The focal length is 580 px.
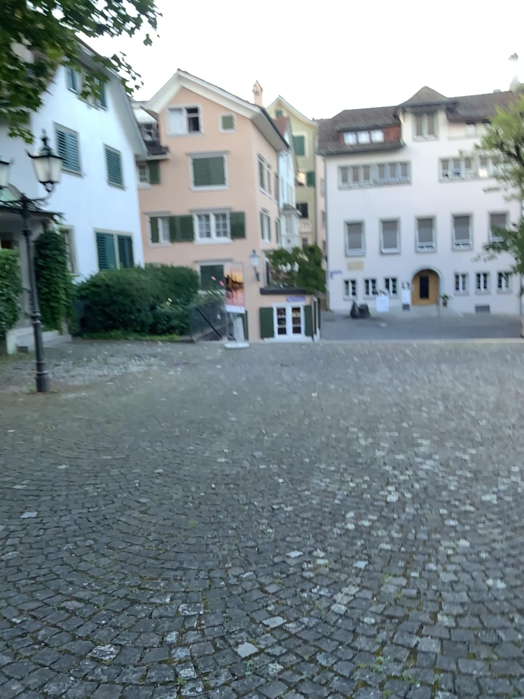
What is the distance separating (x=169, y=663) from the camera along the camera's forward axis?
220 cm

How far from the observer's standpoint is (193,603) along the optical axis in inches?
103

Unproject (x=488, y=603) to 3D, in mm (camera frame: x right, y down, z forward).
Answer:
(996, 1143, 2555)

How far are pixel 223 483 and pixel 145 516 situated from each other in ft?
2.53

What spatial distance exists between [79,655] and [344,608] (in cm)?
109

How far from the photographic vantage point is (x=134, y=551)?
3199 mm

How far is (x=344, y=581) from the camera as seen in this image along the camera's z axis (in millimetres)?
2764

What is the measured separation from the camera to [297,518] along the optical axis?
3592mm

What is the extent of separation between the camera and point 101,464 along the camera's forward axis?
16.0ft

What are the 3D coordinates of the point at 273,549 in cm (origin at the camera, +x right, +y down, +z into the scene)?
(7, 113, 318)

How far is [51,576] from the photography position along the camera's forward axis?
292 centimetres

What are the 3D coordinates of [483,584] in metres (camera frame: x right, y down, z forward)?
(1.04, 1.13, 2.73)

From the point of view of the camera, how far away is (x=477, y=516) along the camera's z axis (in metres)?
3.58

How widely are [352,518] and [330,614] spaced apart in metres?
1.12

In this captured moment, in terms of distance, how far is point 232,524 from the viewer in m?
3.54
